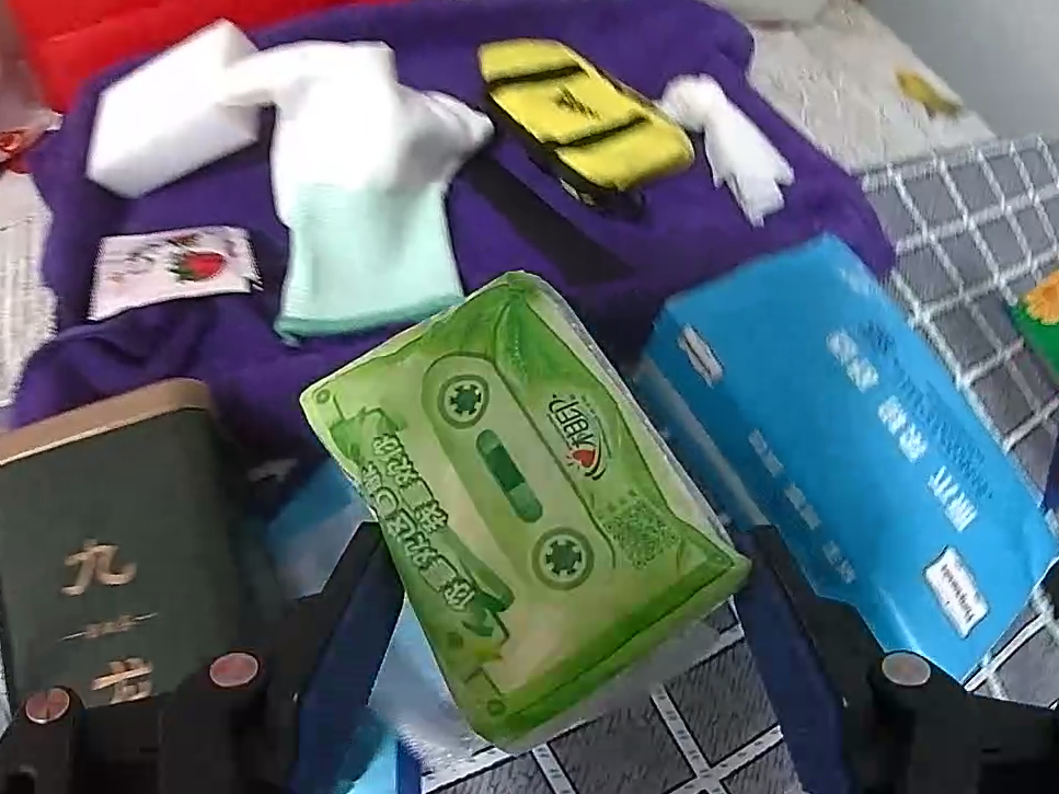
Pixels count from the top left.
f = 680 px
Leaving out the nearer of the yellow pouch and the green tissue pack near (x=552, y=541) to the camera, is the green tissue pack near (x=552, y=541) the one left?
no
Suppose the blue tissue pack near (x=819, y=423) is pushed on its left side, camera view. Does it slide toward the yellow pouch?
no
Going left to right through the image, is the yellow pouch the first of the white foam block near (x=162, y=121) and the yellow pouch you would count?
no
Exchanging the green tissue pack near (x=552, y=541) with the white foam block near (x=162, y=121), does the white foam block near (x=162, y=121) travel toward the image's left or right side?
right
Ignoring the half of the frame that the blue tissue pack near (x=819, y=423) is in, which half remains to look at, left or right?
left
